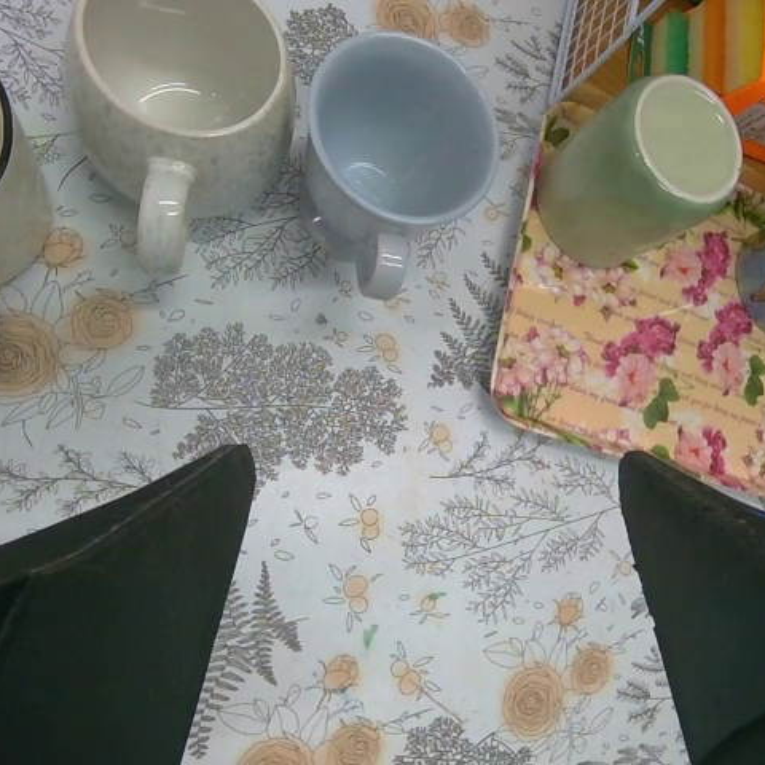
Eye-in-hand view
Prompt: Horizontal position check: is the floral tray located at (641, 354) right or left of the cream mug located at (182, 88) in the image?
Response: Right.

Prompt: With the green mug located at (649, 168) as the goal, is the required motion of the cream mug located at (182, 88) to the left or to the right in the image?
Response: Right.

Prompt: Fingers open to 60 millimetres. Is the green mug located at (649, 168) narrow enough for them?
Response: No.

